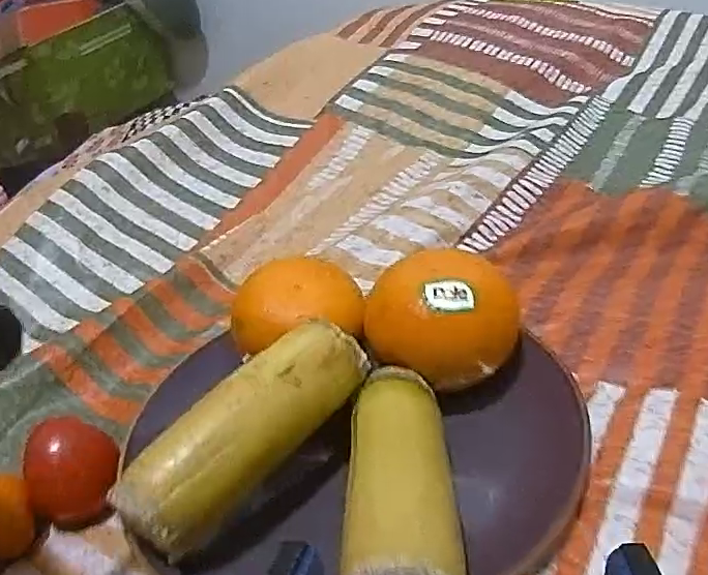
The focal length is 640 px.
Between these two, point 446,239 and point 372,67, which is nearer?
point 446,239

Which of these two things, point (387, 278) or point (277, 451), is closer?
point (277, 451)

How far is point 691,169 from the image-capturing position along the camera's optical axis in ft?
1.32

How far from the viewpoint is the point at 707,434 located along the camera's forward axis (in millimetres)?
226

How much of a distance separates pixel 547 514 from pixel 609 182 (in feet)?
0.91

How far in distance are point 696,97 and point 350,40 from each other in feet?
1.04

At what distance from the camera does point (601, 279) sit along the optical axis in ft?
1.06

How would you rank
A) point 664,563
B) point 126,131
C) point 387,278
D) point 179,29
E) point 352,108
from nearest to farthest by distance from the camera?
point 664,563 < point 387,278 < point 352,108 < point 126,131 < point 179,29

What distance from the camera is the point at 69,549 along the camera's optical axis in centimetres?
23.7

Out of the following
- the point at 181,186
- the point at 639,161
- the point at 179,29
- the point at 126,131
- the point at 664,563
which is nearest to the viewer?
the point at 664,563

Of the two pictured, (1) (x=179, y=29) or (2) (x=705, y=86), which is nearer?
(2) (x=705, y=86)

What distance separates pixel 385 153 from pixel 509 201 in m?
0.13

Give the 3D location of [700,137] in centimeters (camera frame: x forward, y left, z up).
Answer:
(42.3, -25.2, 12.4)

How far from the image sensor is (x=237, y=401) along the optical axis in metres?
0.22

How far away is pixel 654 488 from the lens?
209mm

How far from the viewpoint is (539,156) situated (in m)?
0.42

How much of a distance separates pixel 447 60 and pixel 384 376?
376mm

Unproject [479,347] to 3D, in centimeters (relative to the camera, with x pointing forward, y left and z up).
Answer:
(25.4, -5.0, -2.4)

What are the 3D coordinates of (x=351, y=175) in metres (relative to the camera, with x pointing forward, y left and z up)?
(0.467, 0.003, 0.083)

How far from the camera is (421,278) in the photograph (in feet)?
0.86

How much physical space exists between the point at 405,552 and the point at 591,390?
0.14 metres

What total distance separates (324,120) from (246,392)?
33.3cm

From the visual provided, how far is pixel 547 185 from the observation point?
400mm
